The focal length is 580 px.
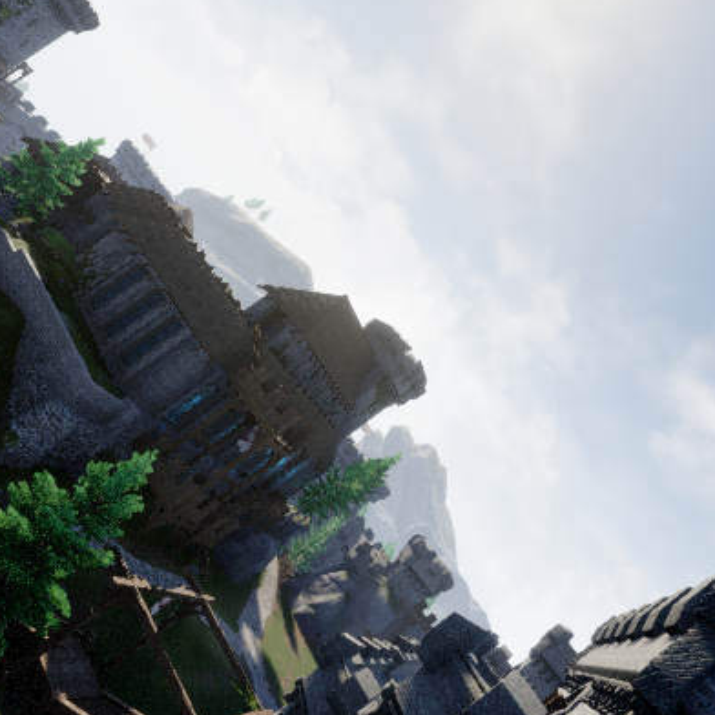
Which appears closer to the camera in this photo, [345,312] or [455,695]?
[455,695]

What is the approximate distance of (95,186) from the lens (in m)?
55.0

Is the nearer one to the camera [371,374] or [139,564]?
[139,564]

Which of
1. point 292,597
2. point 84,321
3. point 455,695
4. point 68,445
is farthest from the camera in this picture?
point 292,597

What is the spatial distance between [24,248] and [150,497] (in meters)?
19.9

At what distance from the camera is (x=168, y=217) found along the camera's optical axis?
52880 mm

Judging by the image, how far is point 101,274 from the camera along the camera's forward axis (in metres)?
45.4

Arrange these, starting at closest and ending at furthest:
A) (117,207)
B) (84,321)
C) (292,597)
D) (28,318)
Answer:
(28,318) < (84,321) < (117,207) < (292,597)

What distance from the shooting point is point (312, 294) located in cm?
5294

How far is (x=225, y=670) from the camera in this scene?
4135 cm

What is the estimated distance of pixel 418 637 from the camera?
235 ft

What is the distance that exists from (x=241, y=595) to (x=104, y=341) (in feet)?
96.6

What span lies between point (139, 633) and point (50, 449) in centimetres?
1198

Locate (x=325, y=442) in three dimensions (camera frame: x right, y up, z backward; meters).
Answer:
(-3.16, -8.96, -59.28)

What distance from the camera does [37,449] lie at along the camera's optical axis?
3351cm

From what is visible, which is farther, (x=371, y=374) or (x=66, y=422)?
(x=371, y=374)

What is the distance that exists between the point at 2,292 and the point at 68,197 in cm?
1581

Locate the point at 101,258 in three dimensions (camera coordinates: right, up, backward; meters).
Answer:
(-19.28, 7.20, -46.18)

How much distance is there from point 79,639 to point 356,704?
13.2 metres

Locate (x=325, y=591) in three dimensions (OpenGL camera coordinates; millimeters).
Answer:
(-3837, -29042, -69362)

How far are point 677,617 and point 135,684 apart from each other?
96.9 feet

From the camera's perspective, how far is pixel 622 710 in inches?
484

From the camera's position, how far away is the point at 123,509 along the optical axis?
2102 cm
